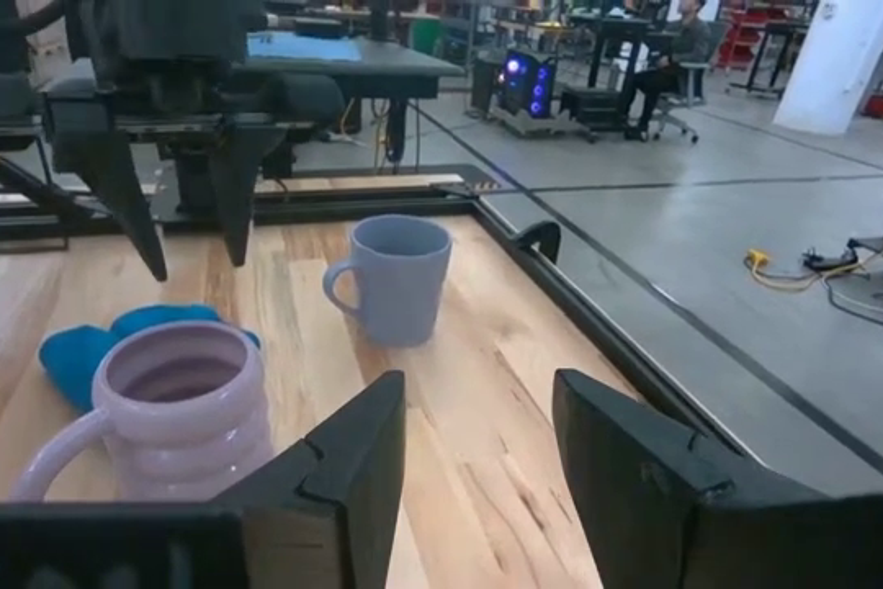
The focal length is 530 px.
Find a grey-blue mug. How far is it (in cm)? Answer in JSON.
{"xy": [394, 278], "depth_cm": 44.2}
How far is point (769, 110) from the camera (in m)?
5.88
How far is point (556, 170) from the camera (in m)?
3.95
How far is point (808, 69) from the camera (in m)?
4.96
